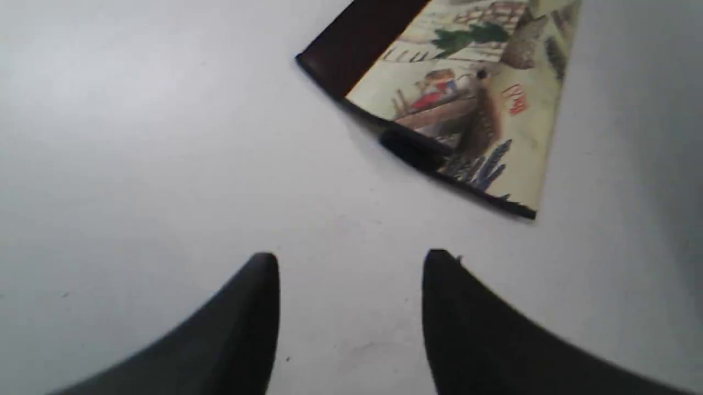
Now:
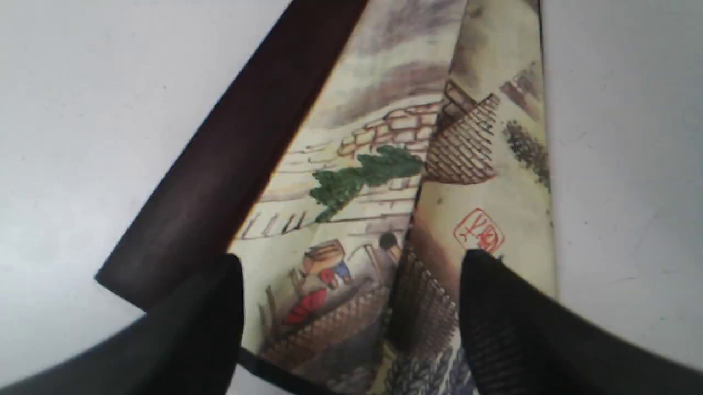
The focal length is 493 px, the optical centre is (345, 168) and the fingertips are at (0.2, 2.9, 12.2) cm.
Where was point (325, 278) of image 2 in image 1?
[441, 87]
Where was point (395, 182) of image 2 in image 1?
[492, 43]
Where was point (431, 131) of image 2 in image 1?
[517, 20]
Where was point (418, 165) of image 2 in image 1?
[507, 37]
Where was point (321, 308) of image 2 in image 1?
[437, 102]
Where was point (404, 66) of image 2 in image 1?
out of view
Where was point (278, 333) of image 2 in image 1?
[408, 111]
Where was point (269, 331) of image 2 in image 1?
[400, 110]
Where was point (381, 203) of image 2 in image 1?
[481, 53]
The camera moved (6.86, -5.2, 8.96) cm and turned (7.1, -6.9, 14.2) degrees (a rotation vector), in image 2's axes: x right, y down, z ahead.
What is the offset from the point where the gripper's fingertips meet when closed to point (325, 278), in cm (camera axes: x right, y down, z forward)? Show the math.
In image 1: (441, 87)
Lens distortion: small
With the camera's turn undone = (441, 87) rotated by (-7.1, 6.9, -14.2) degrees = (486, 118)
Disparity in x = 486 - 325 = 161 px
Pixels from centre = 486 - 345 = 141 px
Depth = (focal length * move right - pixels from centre * move ahead) / disparity = (493 * 6.86 - 141 * 8.96) / 161 = (3381.98 - 1263.36) / 161 = 2118.62 / 161 = 13.2 cm
Right of the camera = (x - centre x) * depth / focal length = (325 - 345) * 13.2 / 493 = -0.5 cm
Down from the camera = (y - centre y) * depth / focal length = (278 - 168) * 13.2 / 493 = 2.9 cm
Offset = (right, down, depth) - fingertips = (-0.5, 2.9, 13.2) - (0.2, 2.9, 12.2) = (-0.7, 0.0, 1.0) cm
Between the fingers? maybe
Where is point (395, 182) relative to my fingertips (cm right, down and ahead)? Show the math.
In image 1: (492, 43)
Lens distortion: small
With the camera's turn undone = (492, 43) rotated by (-7.1, 6.9, -14.2) degrees = (525, 63)
Disparity in x = 525 - 395 = 130 px
Pixels from centre = 525 - 345 = 180 px
Depth = (focal length * move right - pixels from centre * move ahead) / disparity = (493 * 6.86 - 180 * 8.96) / 130 = (3381.98 - 1612.8) / 130 = 1769.18 / 130 = 13.6 cm
Right of the camera = (x - centre x) * depth / focal length = (395 - 345) * 13.6 / 493 = 1.4 cm
Down from the camera = (y - centre y) * depth / focal length = (182 - 168) * 13.6 / 493 = 0.4 cm
Offset = (right, down, depth) - fingertips = (1.4, 0.4, 13.6) - (0.2, 2.9, 12.2) = (1.2, -2.5, 1.4) cm
Between the fingers? no
